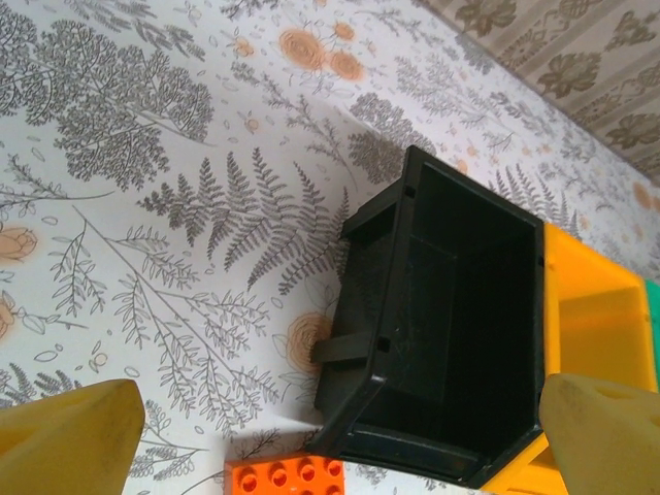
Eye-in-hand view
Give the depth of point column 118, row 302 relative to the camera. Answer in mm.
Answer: 216 mm.
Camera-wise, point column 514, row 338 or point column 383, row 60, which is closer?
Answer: Point column 514, row 338.
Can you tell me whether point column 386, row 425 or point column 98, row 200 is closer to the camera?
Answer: Point column 98, row 200.
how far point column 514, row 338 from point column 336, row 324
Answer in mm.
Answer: 116 mm.
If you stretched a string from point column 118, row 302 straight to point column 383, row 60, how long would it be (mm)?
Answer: 307 mm.
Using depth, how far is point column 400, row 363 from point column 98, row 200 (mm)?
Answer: 220 mm.
